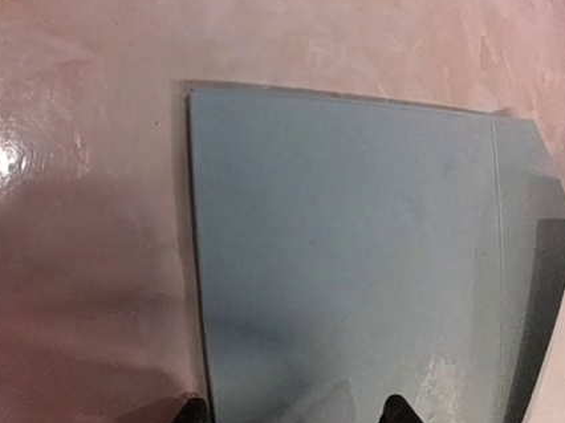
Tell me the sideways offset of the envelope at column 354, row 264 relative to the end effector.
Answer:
Right 0.016 m.
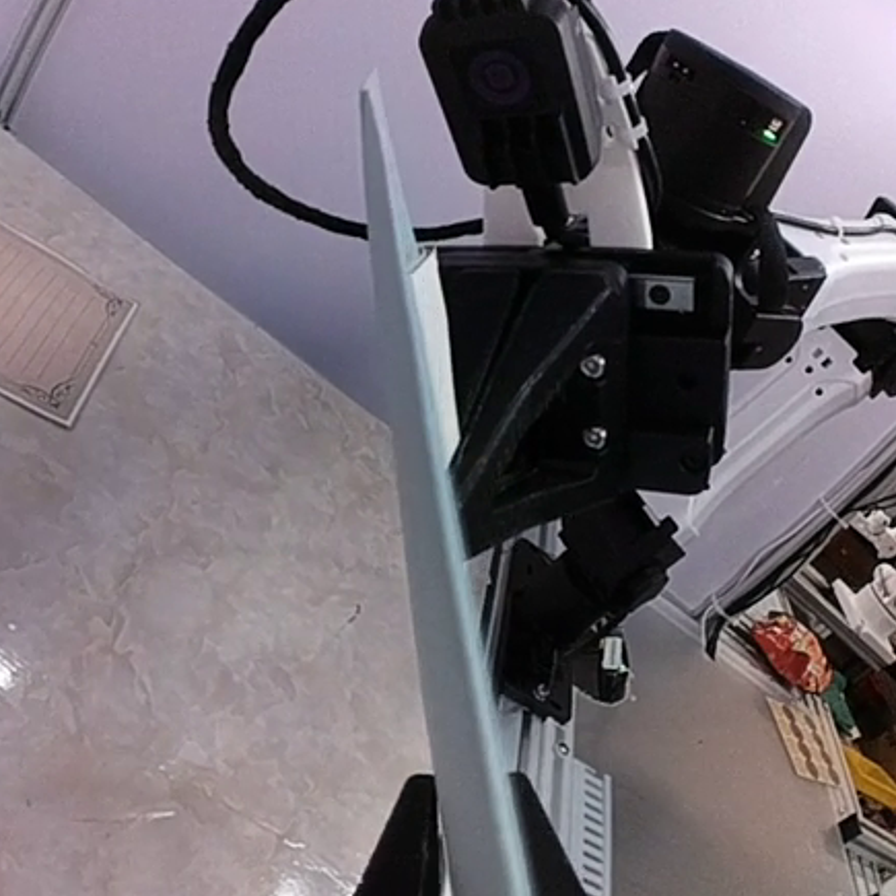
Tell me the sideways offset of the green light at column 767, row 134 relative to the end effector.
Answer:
Right 0.109 m.
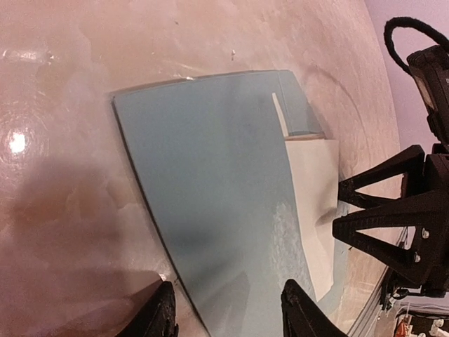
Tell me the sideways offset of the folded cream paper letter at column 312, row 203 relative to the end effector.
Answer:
Right 0.062 m.
